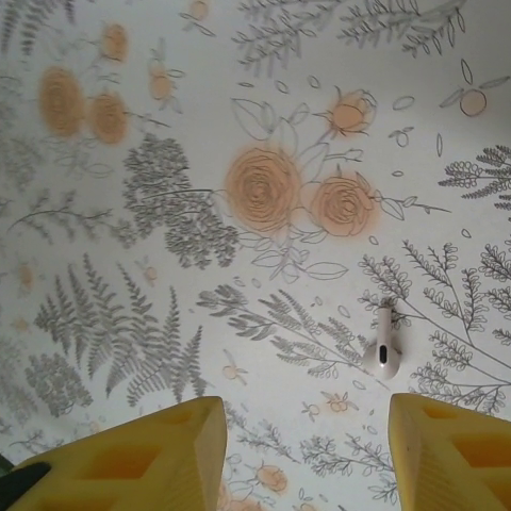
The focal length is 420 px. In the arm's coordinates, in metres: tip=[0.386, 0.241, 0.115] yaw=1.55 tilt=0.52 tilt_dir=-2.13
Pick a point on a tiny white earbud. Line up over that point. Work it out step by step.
Tiny white earbud: at (380, 357)
Where the gripper would land: (404, 300)
Error right in the picture: about -0.007 m
Error up in the picture: about -0.022 m
Picture right, in the arm's axes = (cos(yaw), sin(yaw)) = (cos(1.55), sin(1.55)) = (0.021, 1.000)
Picture up, in the arm's axes = (-sin(yaw), cos(yaw)) = (-1.000, 0.021)
Move = error right * picture right + error up * picture up = -0.007 * (0.021, 1.000) + (-0.022) * (-1.000, 0.021) = (0.022, -0.007) m
New position = tip + move = (0.386, 0.241) + (0.022, -0.007) = (0.408, 0.234) m
Distance to move = sqrt(0.022^2 + (-0.007)^2) = 0.023 m
Lined up before the move (within 0.02 m)? 0.023 >= 0.02, so no
